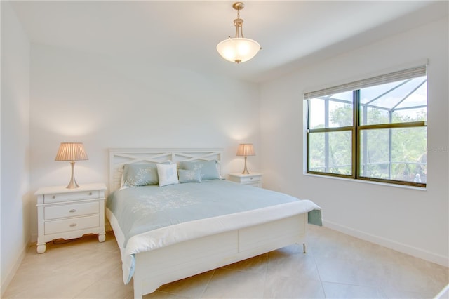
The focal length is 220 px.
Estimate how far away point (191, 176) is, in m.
3.453
